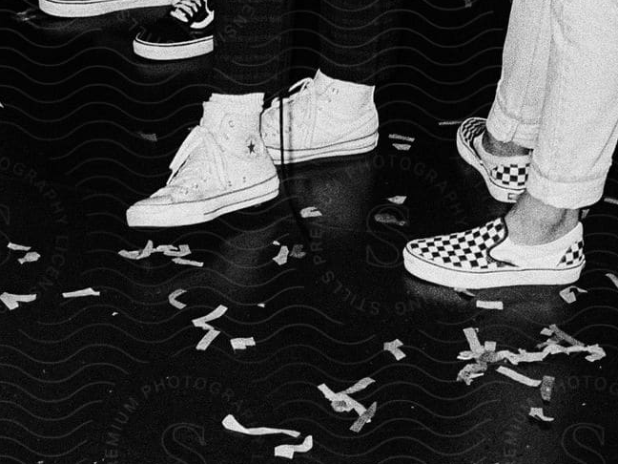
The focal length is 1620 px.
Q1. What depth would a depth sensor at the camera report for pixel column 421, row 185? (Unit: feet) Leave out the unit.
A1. 7.8

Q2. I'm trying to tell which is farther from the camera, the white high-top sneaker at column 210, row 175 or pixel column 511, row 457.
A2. white high-top sneaker at column 210, row 175

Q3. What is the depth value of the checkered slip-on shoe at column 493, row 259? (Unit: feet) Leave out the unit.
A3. 7.1

